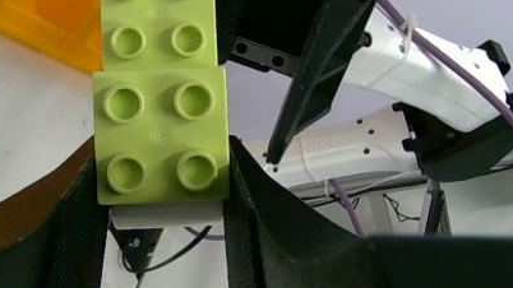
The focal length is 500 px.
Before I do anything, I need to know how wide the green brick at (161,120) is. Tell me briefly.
About 3.2 cm.
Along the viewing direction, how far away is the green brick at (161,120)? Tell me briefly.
That's 12.1 cm.
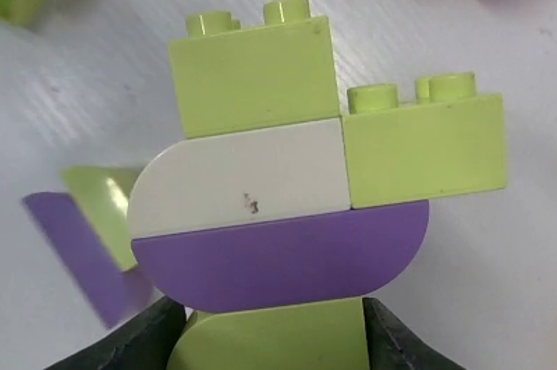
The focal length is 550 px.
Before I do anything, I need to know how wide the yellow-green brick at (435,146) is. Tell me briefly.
About 3.1 cm.
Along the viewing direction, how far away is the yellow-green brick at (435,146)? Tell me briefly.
That's 10.7 cm.
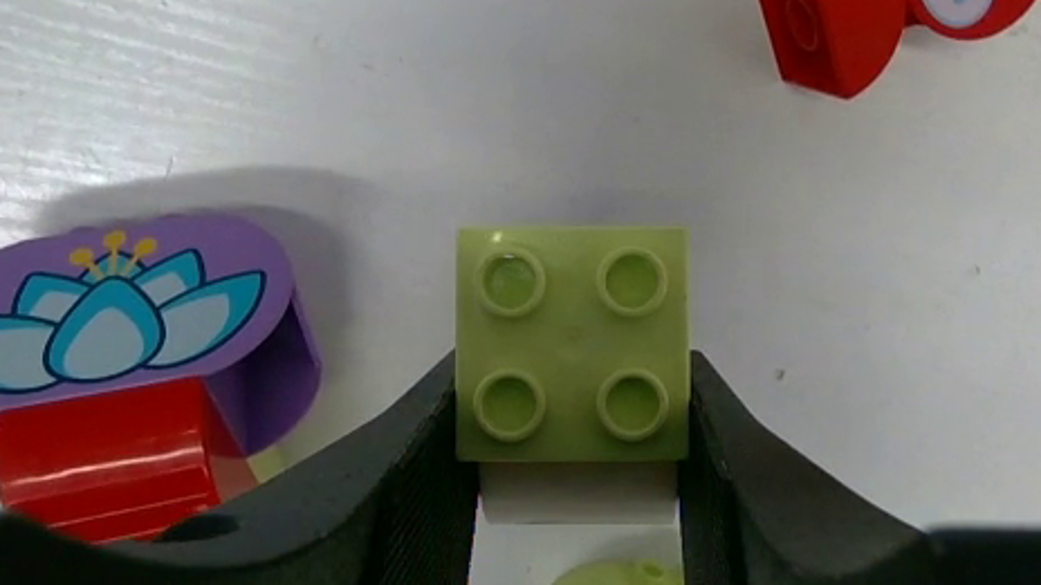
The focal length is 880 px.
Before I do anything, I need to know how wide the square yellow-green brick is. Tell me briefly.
About 3.1 cm.
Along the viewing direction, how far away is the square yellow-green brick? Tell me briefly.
That's 11.7 cm.
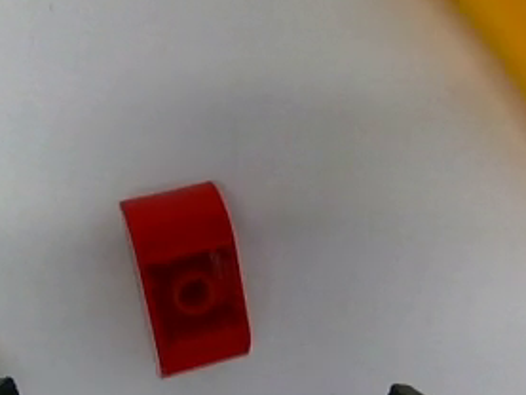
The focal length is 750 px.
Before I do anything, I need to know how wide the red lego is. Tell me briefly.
About 3.2 cm.
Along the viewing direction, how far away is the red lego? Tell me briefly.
That's 23.3 cm.
